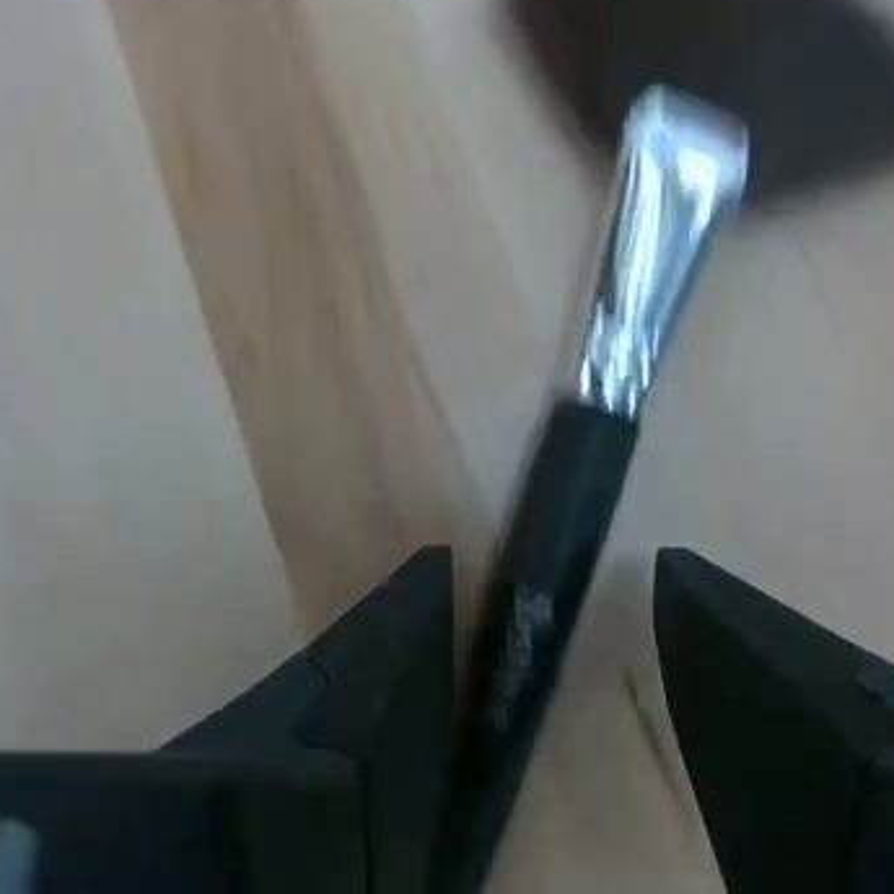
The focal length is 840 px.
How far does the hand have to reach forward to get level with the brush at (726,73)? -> Close to 42mm.
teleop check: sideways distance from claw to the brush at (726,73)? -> Around 28mm right.
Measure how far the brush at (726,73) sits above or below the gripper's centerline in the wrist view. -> Jog 62mm up.
